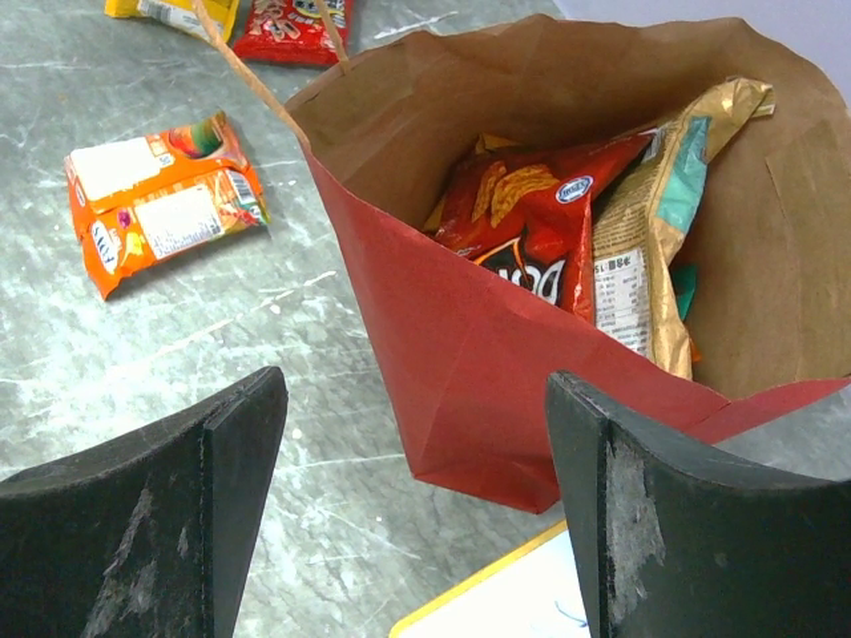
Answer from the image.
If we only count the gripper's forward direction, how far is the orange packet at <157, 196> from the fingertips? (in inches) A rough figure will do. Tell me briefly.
11 inches in the pointing direction.
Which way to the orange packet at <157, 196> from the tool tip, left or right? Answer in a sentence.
It's left for the orange packet at <157, 196>.
